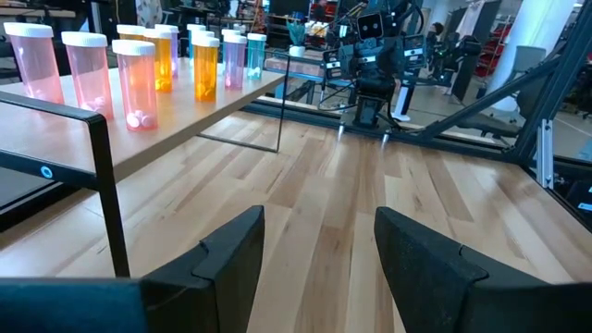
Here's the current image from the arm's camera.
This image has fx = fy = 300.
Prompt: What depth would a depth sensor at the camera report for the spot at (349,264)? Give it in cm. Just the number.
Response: 33.4

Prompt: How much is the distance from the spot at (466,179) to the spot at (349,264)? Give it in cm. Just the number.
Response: 36.8

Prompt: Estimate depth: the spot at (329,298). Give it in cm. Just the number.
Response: 29.0

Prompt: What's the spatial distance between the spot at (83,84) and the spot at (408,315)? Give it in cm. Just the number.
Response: 25.3

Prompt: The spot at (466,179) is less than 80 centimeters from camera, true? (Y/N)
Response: Y.

